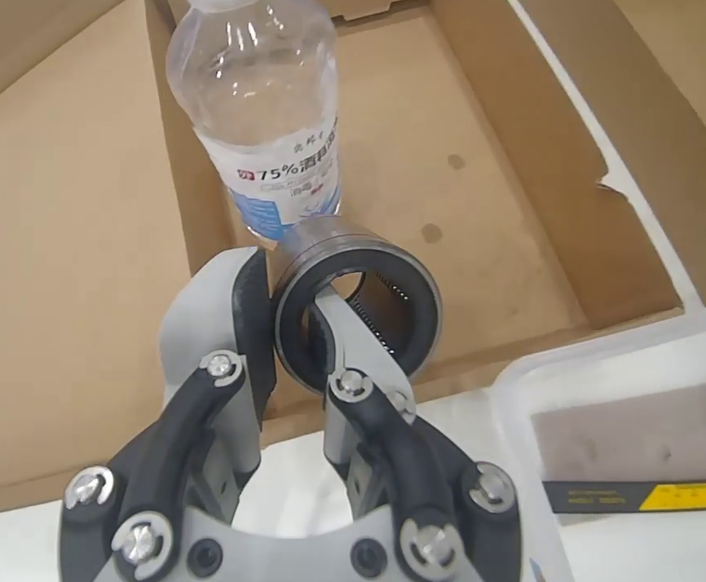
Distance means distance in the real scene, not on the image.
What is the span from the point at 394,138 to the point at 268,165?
151 millimetres

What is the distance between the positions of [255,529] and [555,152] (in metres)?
0.276

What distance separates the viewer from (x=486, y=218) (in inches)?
10.62

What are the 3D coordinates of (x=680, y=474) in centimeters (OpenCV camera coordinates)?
(18.1, 10.1, 23.3)

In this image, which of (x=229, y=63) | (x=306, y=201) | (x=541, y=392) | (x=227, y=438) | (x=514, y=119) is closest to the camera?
(x=227, y=438)

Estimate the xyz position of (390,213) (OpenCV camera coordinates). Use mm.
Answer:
(25, -52, 269)

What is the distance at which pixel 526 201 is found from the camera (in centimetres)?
27.3

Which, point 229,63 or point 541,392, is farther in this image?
point 541,392

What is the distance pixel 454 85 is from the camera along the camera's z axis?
0.976 feet

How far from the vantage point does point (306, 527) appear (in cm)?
21.8

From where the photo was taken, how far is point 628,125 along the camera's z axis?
10.64 inches

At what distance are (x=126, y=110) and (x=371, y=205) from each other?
16.9 centimetres

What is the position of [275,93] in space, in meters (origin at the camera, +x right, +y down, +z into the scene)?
(-0.027, -0.070, 0.134)

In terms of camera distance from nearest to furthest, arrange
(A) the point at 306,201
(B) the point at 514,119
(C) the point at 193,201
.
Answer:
1. (A) the point at 306,201
2. (C) the point at 193,201
3. (B) the point at 514,119

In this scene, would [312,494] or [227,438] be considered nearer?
[227,438]

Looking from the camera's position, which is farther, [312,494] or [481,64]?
[481,64]

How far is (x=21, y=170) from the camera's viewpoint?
0.233 m

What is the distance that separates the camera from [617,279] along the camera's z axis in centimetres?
22.3

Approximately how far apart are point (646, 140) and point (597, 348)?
0.184 metres

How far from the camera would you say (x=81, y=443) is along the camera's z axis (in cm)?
17.2

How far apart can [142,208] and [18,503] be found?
149 mm

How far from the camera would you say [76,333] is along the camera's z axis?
19.0 centimetres

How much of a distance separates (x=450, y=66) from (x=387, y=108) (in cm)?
6.1
